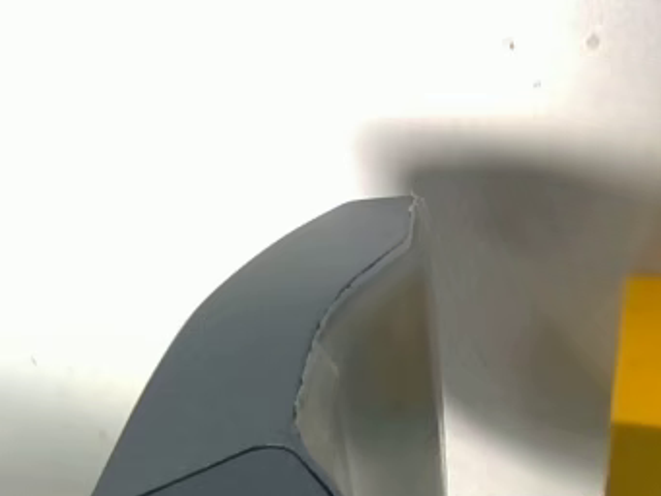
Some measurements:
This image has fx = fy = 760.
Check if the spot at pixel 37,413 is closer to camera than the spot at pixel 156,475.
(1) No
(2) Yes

(1) No

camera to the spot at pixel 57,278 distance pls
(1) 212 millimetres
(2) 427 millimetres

(1) 212 millimetres

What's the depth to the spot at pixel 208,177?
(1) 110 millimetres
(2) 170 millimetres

(2) 170 millimetres

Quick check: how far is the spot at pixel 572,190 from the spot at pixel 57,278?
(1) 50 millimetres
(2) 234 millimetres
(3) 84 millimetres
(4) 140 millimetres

(4) 140 millimetres

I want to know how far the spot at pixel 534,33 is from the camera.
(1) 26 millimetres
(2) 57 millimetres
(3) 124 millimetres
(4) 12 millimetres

(3) 124 millimetres

